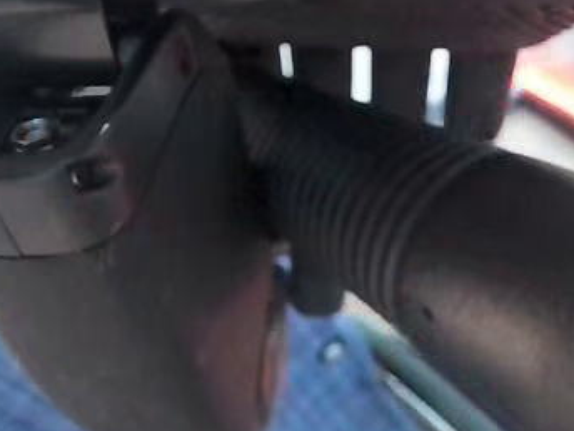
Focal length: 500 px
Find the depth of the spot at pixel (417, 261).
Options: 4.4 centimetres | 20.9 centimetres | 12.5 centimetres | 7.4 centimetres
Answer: 7.4 centimetres
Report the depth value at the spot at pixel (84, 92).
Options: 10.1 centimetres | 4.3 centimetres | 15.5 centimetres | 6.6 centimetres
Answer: 6.6 centimetres
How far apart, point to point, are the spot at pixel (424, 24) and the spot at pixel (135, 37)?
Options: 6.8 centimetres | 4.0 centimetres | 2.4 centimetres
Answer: 4.0 centimetres
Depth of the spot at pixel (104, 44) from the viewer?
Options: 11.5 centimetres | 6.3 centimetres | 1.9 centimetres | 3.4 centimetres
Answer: 6.3 centimetres
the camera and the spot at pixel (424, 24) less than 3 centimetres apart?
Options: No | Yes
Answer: No
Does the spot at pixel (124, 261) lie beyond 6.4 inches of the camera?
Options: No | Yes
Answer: No
